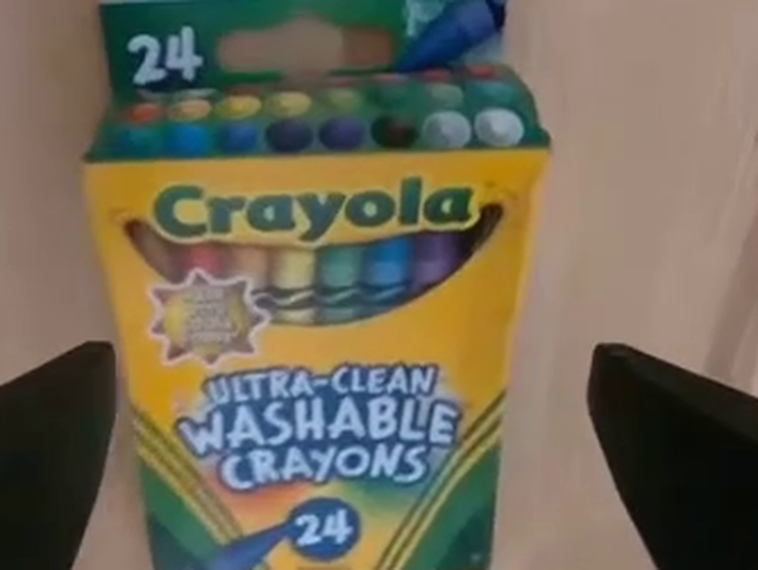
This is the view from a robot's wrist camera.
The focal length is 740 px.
(1) From the hand camera, give the yellow-green crayon box @ 309,287's vertical offset from the gripper centerline.
Solution: up by 0.5 in
(2) Sideways move to line up with the yellow-green crayon box @ 309,287, please.
Solution: left by 0.3 in
